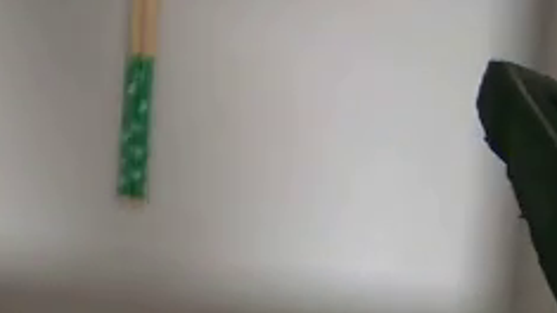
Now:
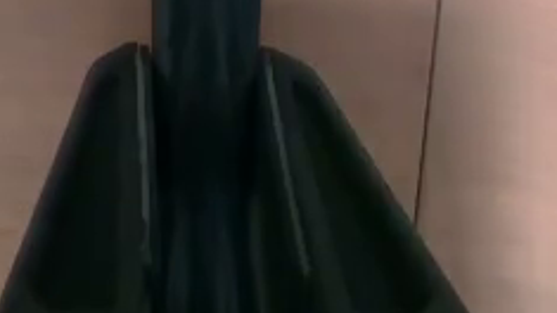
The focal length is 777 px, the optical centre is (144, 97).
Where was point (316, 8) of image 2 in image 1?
out of view
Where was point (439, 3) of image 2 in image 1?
out of view
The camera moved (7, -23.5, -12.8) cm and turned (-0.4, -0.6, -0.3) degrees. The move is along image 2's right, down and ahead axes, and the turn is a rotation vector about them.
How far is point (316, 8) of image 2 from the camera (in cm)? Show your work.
Match in image 1: out of view, so can't triangulate
Estimated depth ≈ 14.5 cm
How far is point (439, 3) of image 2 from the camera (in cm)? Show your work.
Match in image 1: out of view, so can't triangulate
Estimated depth ≈ 14.7 cm
